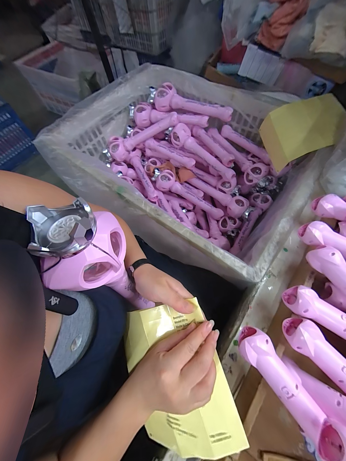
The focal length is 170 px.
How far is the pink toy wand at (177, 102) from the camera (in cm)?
70.4
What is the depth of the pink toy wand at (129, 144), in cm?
75.0
